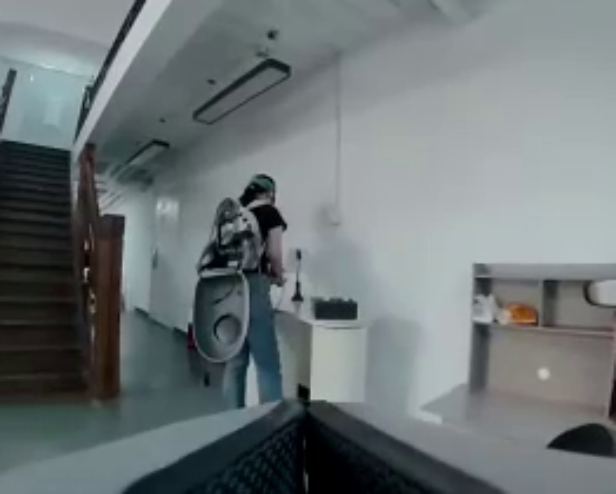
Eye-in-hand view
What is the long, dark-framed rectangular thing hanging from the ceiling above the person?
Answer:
A ceiling light
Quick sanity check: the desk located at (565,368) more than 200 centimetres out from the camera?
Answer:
No.
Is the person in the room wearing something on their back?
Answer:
Yes, a backpack
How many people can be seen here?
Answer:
There is one person.
